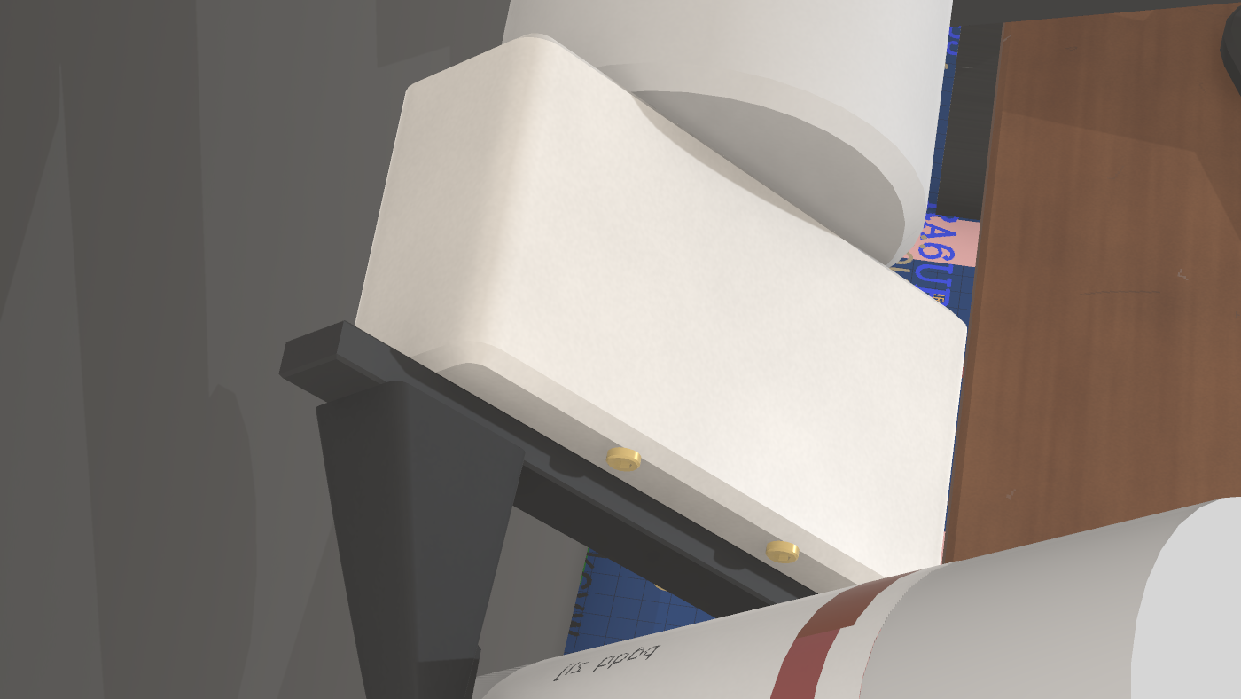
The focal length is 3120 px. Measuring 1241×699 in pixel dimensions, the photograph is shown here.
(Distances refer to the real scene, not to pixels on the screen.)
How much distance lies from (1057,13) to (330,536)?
0.25m

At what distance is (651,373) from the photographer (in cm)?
44.7

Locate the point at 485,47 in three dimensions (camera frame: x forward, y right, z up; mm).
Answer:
(1042, -45, 101)

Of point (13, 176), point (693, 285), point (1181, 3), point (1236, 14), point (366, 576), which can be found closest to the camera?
point (366, 576)

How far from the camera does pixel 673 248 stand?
1.499 ft

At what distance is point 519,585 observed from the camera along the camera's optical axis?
135.7 centimetres

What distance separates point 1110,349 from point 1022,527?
7.5 cm

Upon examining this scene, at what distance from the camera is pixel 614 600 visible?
1624 millimetres

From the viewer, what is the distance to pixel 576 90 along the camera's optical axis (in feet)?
1.48

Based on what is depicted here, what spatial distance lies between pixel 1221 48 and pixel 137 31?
445 millimetres

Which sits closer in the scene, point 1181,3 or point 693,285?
point 693,285

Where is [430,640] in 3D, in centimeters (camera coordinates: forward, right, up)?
(41.8, -2.5, -3.9)

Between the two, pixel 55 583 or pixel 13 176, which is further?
pixel 55 583

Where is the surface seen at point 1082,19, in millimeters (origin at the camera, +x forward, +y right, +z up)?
(956, 142, 101)

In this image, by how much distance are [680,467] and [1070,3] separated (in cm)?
41.0

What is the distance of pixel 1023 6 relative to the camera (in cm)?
82.6

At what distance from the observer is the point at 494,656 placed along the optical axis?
1297 millimetres

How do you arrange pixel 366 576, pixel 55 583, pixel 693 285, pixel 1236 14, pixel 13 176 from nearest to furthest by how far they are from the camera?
pixel 366 576
pixel 693 285
pixel 13 176
pixel 55 583
pixel 1236 14

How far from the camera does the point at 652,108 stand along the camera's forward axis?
46.2 centimetres

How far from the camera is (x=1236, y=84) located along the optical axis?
930 millimetres

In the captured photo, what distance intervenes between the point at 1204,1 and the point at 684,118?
402 mm

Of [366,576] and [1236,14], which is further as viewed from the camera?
[1236,14]

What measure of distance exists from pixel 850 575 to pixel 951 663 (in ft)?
0.36
